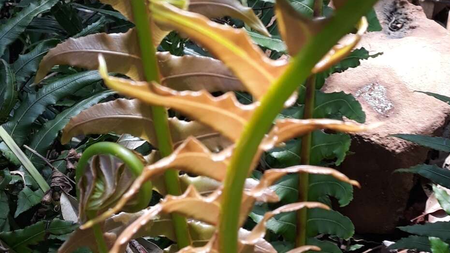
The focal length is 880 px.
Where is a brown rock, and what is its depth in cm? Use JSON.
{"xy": [399, 105], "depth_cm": 89.4}
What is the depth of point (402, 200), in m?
0.866
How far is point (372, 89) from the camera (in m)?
0.918
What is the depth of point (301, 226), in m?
0.695
